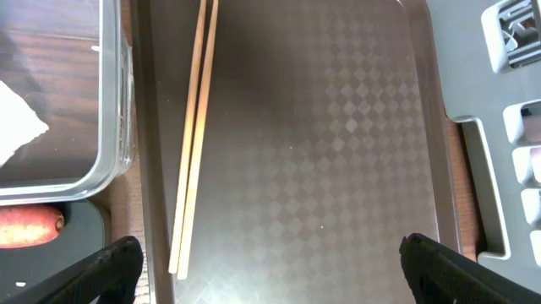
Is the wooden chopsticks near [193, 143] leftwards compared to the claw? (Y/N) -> Y.
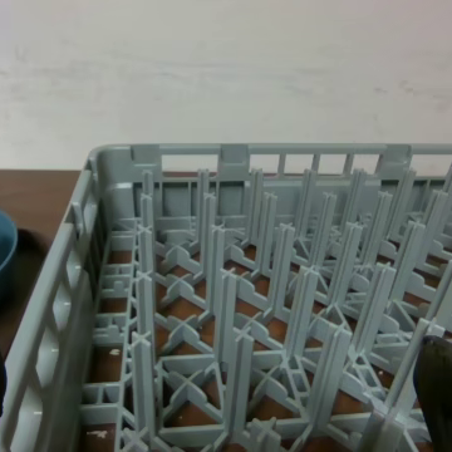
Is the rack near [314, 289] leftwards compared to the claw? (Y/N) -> N.
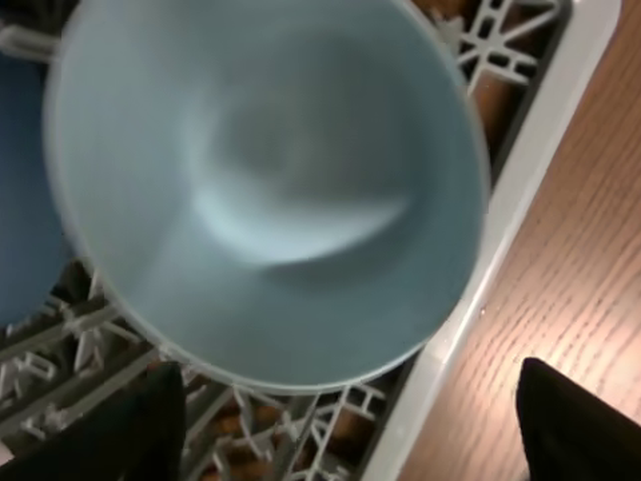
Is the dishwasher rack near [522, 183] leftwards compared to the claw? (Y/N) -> N.
